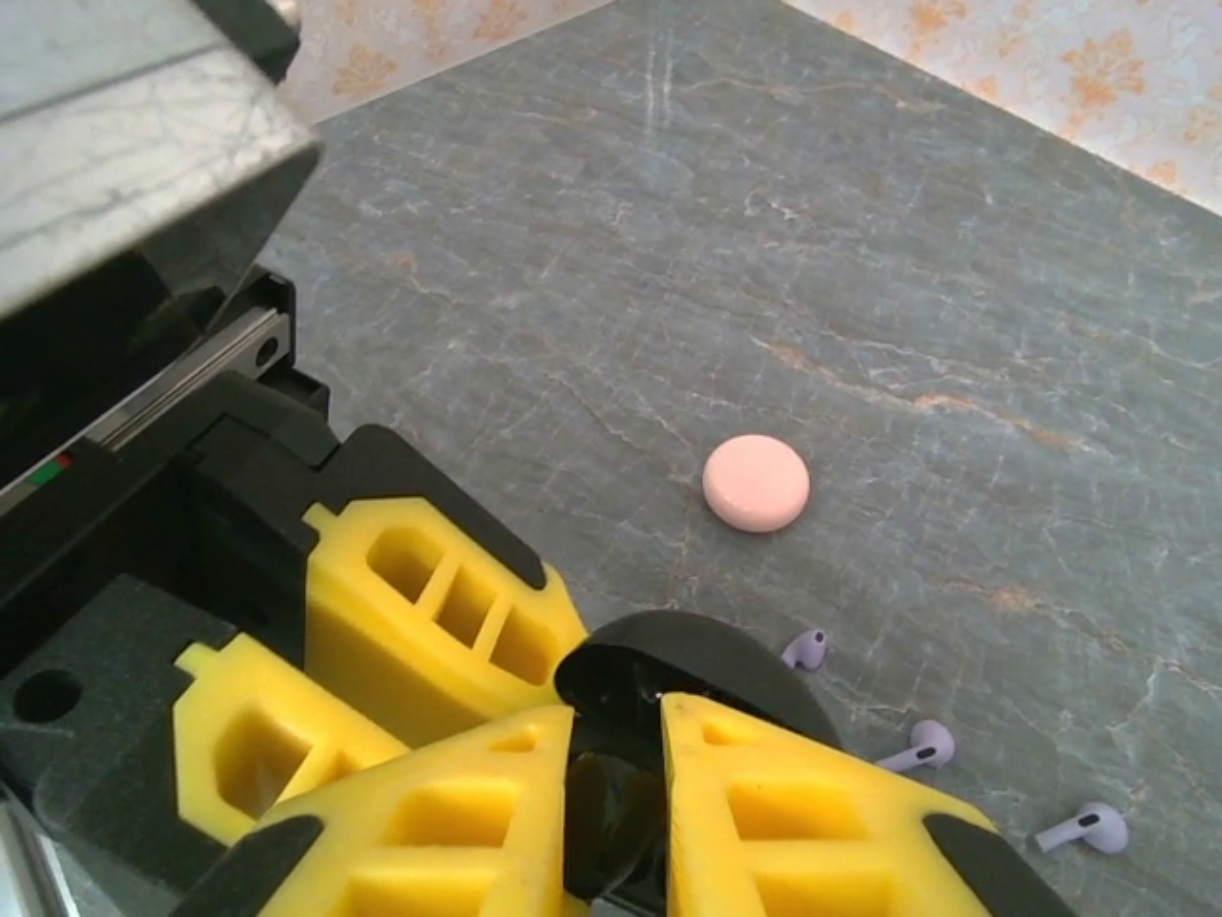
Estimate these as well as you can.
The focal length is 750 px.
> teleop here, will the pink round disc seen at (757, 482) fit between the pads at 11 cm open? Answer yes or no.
Yes
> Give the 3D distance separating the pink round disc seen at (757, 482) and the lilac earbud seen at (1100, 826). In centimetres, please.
The distance is about 18.2 cm.
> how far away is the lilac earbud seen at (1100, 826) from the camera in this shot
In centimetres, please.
I'd estimate 26.9 cm.
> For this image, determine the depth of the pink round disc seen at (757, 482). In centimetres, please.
It's about 34.4 cm away.
